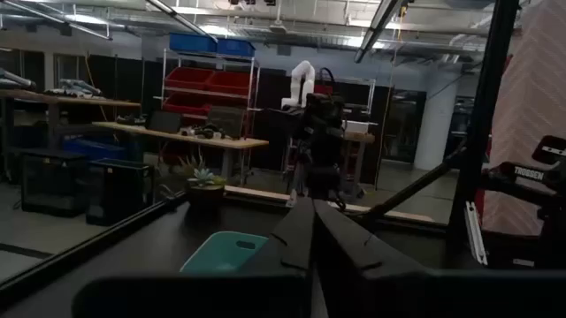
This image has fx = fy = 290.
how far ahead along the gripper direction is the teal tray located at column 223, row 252 30 cm
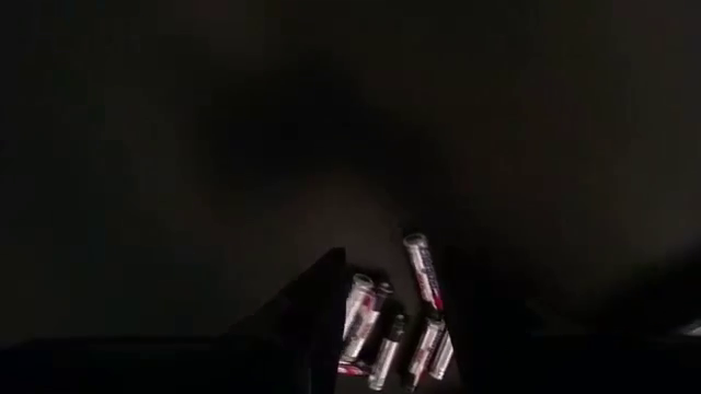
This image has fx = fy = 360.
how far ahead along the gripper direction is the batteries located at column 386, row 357 4 cm
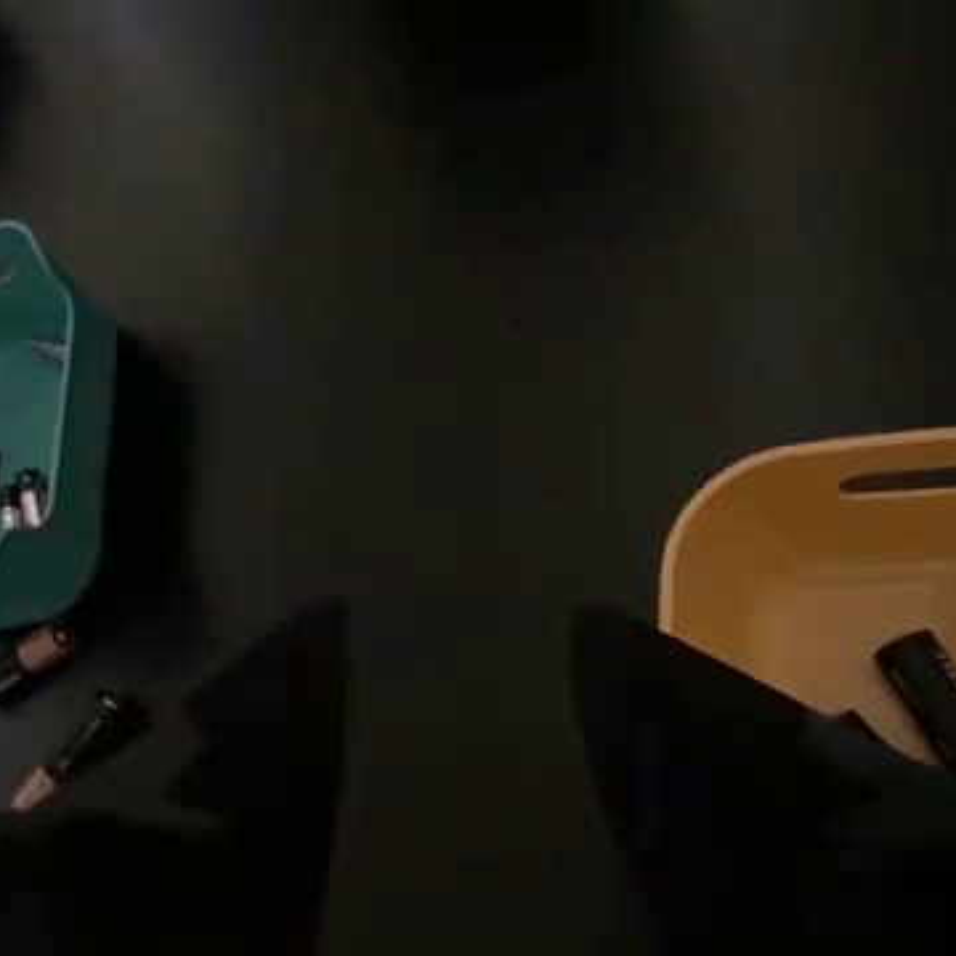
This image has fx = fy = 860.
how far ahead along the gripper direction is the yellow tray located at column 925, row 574 9 cm
